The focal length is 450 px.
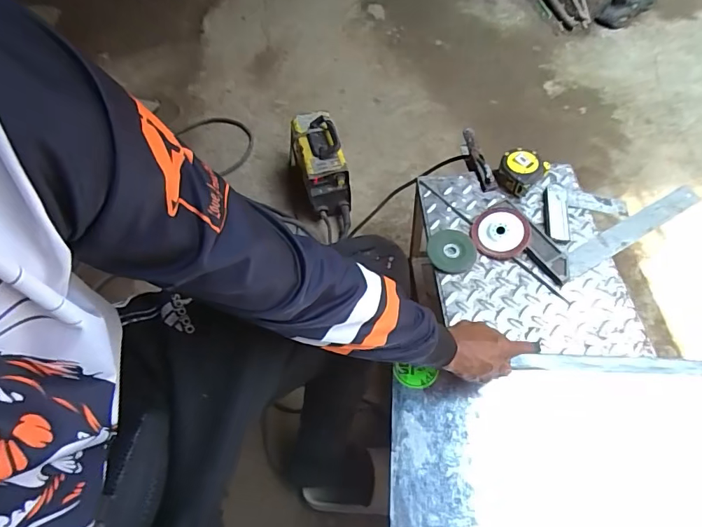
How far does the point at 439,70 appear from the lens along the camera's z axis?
4.808 ft

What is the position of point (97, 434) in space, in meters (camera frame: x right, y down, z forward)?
(-0.187, 0.126, 0.330)

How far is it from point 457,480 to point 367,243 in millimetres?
339

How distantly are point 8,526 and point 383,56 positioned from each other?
1534 millimetres

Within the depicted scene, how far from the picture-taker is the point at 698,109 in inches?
53.78

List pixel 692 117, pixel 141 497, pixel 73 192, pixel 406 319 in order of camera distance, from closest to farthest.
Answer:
pixel 73 192
pixel 141 497
pixel 406 319
pixel 692 117

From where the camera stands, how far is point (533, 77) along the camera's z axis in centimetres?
144.4

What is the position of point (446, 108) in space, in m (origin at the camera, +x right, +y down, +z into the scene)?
(0.300, -0.488, 1.408)

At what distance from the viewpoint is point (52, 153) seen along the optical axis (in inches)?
7.72

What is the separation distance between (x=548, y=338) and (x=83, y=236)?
0.654 meters

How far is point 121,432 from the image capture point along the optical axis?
1.282ft

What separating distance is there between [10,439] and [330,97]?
133.8 cm

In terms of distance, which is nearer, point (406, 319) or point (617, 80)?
point (406, 319)

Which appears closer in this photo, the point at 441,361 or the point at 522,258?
the point at 441,361

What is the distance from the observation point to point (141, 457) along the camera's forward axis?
400mm

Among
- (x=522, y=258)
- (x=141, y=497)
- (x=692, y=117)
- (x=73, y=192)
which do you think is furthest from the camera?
(x=692, y=117)

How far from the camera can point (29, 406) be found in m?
0.265

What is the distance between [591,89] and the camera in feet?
4.633

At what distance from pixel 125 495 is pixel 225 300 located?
19.1 cm

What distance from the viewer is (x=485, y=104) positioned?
139.0 cm

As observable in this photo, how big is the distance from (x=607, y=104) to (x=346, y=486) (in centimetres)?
132.3

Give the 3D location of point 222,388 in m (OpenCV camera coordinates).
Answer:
(-0.131, 0.127, 0.455)

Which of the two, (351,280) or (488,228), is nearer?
(351,280)
